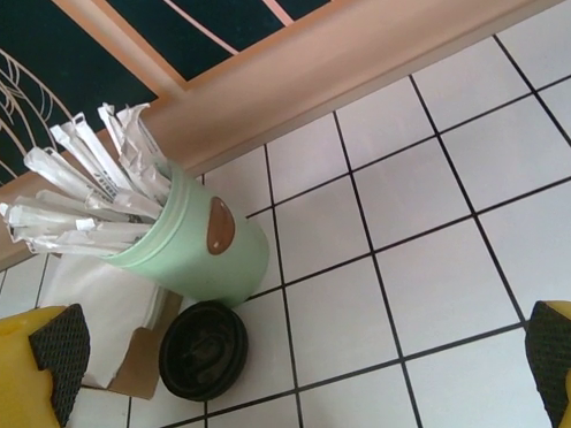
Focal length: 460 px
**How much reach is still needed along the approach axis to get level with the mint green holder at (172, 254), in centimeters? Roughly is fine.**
That'd be 25 cm.

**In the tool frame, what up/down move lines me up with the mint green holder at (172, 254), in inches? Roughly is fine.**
It's 7 in down.

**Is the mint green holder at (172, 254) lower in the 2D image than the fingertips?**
No.

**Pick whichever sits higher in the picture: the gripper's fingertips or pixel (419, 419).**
In the picture, the gripper's fingertips appear higher than pixel (419, 419).

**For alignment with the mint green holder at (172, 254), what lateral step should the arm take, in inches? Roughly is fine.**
Estimate: 4 in to the left.

